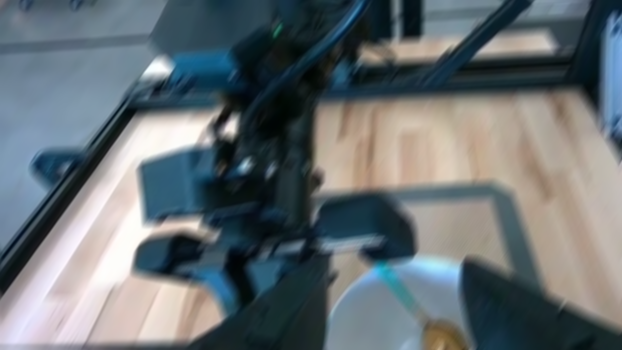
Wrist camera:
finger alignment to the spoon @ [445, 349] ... Right: 5.5 cm; down: 15.6 cm.
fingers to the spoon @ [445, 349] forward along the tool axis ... 14.8 cm.
